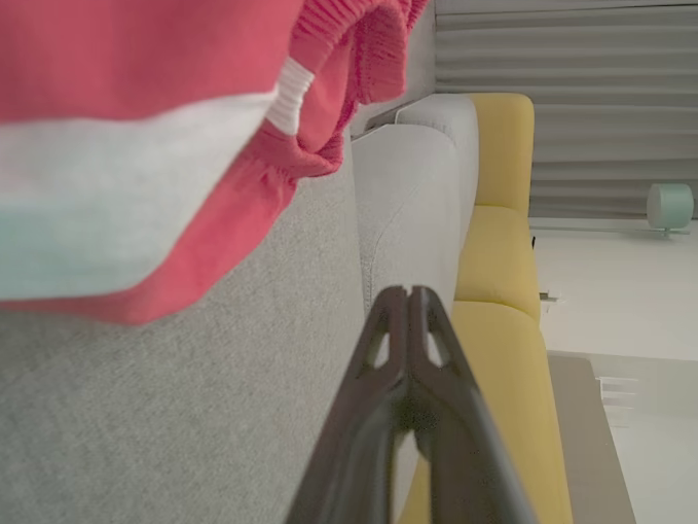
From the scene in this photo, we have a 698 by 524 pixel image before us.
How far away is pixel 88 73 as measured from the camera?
0.080 metres

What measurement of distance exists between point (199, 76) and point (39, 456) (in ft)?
0.393

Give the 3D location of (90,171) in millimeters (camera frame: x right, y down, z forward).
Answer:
(-38, -14, 79)

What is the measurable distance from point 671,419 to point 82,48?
223.0cm

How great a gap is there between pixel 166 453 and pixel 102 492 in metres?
0.034

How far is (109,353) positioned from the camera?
6.79 inches

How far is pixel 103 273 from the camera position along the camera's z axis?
0.289 ft

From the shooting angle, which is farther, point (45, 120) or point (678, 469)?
point (678, 469)

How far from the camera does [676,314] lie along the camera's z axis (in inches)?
79.62

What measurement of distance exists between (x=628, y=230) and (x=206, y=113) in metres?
3.309

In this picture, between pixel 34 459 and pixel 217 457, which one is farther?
pixel 217 457

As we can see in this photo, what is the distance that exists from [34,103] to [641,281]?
2.694 metres

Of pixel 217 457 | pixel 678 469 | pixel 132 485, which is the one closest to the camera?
pixel 132 485

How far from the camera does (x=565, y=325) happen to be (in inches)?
79.50

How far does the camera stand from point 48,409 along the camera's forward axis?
0.150m

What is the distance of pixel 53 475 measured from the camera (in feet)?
0.497

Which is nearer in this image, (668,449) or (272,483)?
(272,483)

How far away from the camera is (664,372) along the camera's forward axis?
1777 millimetres

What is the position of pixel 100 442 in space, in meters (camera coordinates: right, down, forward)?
(-0.079, 0.058, 0.169)

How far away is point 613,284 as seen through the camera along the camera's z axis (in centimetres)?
230.5

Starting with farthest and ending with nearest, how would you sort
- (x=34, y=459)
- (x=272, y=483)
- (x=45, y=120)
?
(x=272, y=483)
(x=34, y=459)
(x=45, y=120)

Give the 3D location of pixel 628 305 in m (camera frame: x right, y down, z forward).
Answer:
(1.259, 0.196, 2.138)
